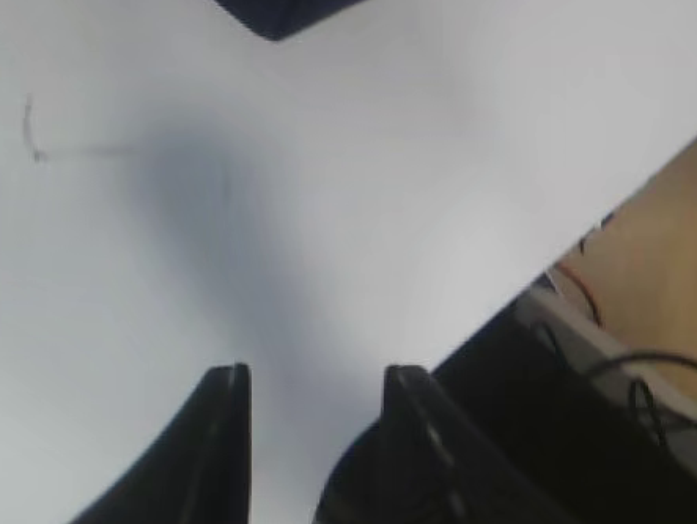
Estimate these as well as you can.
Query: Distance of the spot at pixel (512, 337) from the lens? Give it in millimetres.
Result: ~819 millimetres
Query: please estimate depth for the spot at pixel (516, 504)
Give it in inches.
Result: ~3.2 inches
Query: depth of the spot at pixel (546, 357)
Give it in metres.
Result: ~0.793 metres
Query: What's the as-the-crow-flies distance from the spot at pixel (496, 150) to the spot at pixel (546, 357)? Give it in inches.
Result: ~20.6 inches
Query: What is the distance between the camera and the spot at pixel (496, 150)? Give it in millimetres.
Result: ~309 millimetres
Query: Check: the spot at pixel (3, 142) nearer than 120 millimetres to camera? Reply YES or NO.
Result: NO
